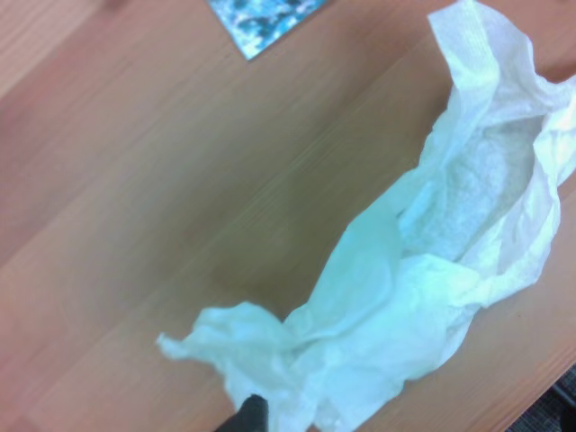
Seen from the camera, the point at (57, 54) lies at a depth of 17.6cm.
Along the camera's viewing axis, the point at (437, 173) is 18.5cm out.
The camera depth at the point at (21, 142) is 17.5cm.
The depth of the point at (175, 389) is 18.7cm.
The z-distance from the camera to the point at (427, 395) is 20.1cm.
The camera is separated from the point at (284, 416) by 18.4cm.
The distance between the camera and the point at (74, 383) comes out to 18.2cm.
